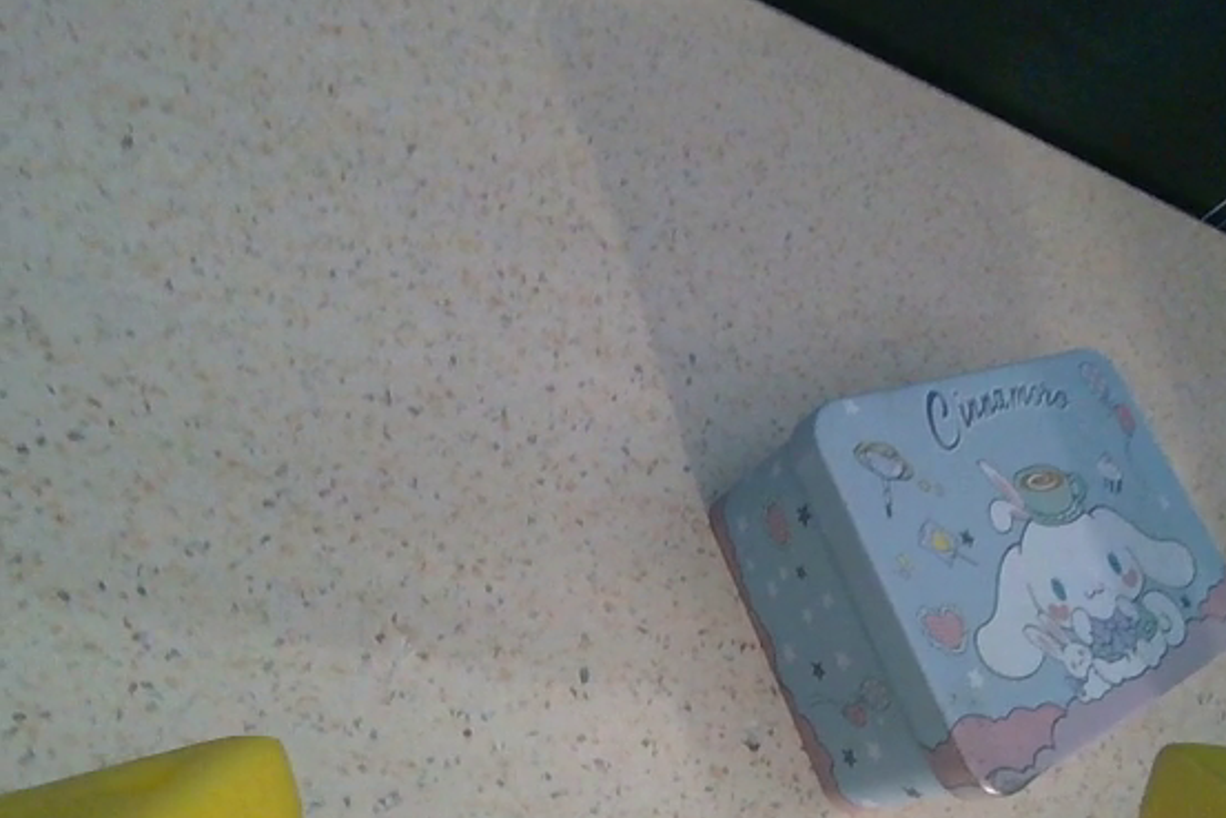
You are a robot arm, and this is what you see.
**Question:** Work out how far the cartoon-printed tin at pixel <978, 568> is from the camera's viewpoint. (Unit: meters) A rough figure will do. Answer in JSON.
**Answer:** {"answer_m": 0.28}

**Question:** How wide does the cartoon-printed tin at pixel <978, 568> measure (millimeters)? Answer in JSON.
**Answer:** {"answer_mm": 127}

